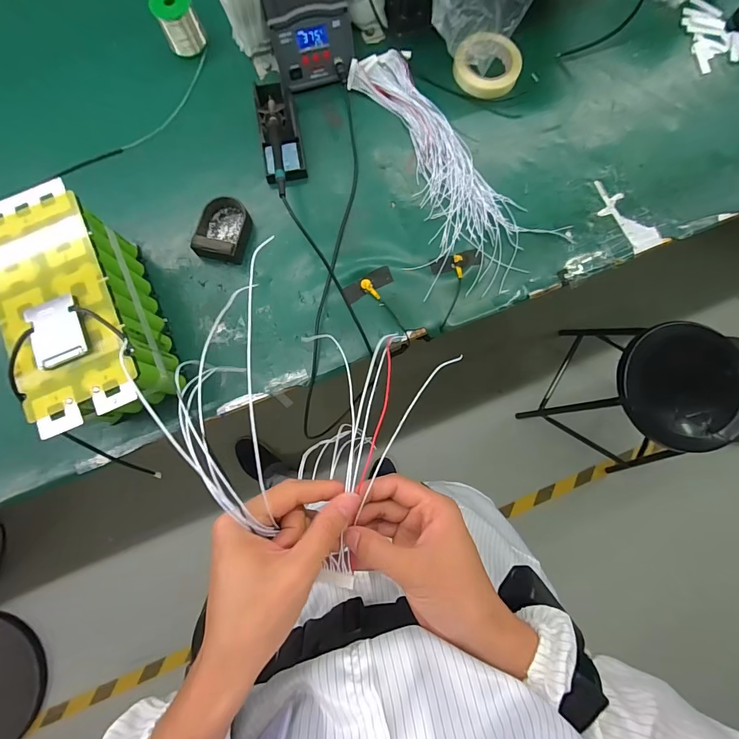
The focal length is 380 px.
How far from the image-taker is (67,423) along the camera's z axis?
46.2 centimetres

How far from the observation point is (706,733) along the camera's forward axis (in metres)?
0.262

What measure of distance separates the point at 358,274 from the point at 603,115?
0.534m

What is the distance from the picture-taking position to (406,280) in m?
0.624

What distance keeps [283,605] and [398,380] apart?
109.1cm

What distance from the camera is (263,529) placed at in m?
0.241

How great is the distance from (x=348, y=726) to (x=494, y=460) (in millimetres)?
1216

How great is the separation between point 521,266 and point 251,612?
608 mm

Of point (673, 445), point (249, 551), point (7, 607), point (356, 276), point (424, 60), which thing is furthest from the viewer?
point (7, 607)

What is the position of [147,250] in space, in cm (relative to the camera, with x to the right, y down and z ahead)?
(-36.7, -19.6, 63.3)

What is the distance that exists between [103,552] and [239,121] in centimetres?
136.2

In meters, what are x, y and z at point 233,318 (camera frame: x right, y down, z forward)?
(-0.221, -0.082, 0.625)

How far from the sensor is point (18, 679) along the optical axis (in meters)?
1.123

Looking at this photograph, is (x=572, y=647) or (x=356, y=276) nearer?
(x=572, y=647)

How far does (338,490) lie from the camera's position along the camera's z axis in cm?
26.8

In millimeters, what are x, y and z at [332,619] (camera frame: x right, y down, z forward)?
(-31, 209, 321)

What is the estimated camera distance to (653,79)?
0.721m

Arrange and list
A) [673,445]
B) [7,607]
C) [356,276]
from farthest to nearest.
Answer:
[7,607] > [673,445] > [356,276]

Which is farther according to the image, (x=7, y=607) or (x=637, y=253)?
(x=7, y=607)

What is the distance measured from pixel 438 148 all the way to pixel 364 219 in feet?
0.566

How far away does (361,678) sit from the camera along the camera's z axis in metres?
0.243

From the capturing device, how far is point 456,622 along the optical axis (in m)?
0.246

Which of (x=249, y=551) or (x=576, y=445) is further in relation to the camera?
(x=576, y=445)
